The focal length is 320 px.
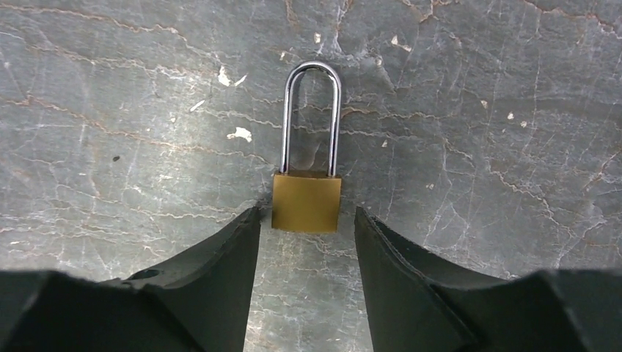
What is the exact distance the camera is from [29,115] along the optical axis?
0.14 m

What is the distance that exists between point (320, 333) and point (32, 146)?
0.17 meters

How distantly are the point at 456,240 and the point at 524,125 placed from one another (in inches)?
2.41

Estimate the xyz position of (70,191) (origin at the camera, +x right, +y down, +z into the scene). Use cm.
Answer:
(-11.6, 0.7, 15.2)

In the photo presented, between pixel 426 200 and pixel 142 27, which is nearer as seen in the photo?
pixel 142 27

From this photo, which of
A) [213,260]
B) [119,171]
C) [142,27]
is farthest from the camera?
[119,171]

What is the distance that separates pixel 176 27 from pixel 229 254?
0.10 metres

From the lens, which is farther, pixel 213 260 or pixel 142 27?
pixel 142 27

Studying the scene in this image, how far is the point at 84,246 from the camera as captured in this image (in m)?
0.16

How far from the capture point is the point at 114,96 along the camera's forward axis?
137 millimetres

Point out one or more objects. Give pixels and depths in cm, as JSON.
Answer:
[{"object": "brass padlock", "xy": [306, 202], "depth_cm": 13.8}]

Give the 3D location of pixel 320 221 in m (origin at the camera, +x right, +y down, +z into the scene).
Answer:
(0.005, 0.019, 0.140)

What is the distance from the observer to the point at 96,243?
16.1 cm

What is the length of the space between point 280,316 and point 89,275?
10.5cm

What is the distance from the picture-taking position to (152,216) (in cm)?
15.5

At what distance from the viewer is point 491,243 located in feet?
0.51

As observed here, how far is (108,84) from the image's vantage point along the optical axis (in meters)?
0.14

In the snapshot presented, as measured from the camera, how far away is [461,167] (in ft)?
0.47
